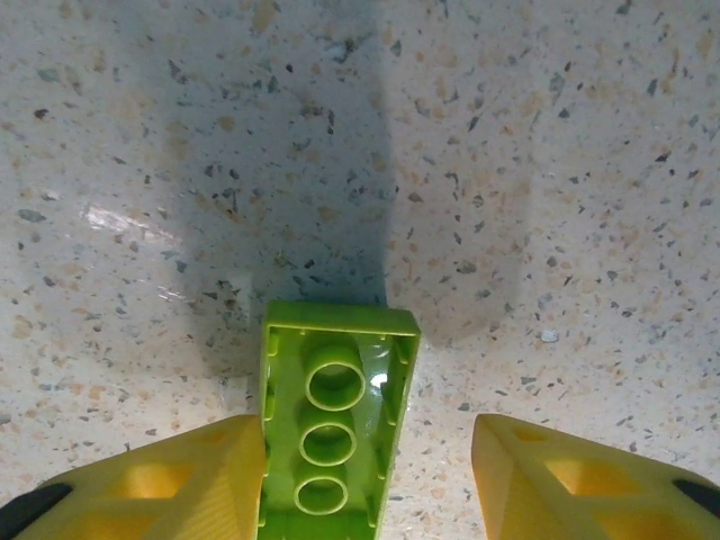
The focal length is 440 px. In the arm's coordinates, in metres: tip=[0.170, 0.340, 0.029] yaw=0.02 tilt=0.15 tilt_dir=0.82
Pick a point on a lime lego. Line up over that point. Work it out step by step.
Lime lego: at (332, 451)
Spot straight below the gripper: (364, 414)
Error right in the image ≈ -0.008 m
Error up in the image ≈ -0.010 m
Image right, in the arm's axes = (cos(yaw), sin(yaw)) = (cos(0.02), sin(0.02)) = (1.000, 0.020)
Image up, in the arm's axes = (-sin(yaw), cos(yaw)) = (-0.020, 1.000)
Move = error right × image right + error up × image up = -0.008 × (1.000, 0.020) + (-0.010) × (-0.020, 1.000) = (-0.008, -0.010) m
Target = tip + move = (0.170, 0.340) + (-0.008, -0.010) = (0.162, 0.330) m
Length of the move = √((-0.008)² + (-0.010)²) = 0.013 m
Already lined up (within 0.02 m)? 0.013 < 0.02, so yes
